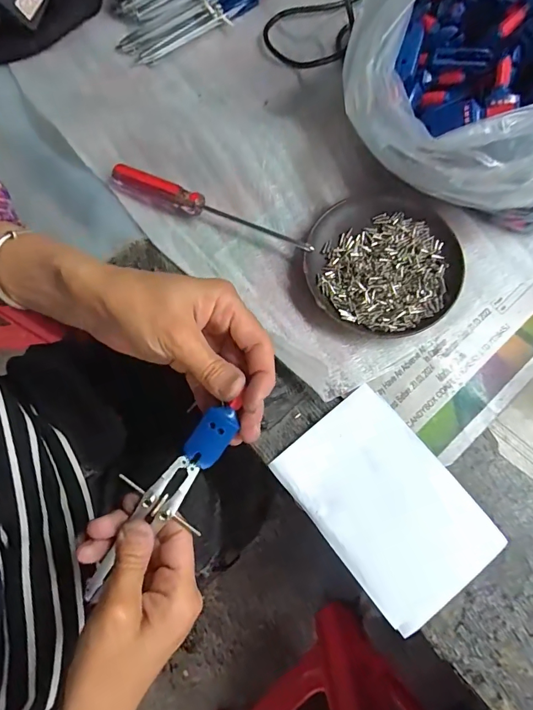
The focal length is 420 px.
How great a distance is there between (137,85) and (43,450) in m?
0.347

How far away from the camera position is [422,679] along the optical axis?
2.254ft

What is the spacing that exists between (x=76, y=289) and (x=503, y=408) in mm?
299

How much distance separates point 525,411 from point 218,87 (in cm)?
37.7

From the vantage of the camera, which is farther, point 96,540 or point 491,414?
point 491,414

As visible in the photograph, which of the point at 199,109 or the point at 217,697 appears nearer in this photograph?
the point at 199,109

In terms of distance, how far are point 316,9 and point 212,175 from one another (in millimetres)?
216

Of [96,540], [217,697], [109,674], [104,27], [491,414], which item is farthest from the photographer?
[217,697]

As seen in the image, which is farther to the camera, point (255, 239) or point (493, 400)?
point (255, 239)

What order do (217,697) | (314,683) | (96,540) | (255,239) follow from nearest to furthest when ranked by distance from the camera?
1. (96,540)
2. (255,239)
3. (314,683)
4. (217,697)

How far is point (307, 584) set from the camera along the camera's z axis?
32.81 inches

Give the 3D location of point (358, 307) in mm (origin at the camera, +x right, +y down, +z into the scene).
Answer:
(69, -35, 312)

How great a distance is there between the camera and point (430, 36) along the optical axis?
288mm

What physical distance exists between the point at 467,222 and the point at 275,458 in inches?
9.48

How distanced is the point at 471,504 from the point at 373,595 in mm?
91

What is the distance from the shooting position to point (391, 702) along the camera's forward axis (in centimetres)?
63.5

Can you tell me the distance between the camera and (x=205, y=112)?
0.370 meters

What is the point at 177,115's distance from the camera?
371 millimetres

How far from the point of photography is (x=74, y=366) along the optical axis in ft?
1.476

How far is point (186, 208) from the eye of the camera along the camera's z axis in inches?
13.35

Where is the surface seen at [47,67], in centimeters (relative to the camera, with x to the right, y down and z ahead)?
(-20.8, -27.4, 39.6)

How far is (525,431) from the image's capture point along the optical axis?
298 millimetres

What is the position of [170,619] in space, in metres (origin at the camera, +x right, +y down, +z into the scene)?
(-0.052, 0.145, 0.228)
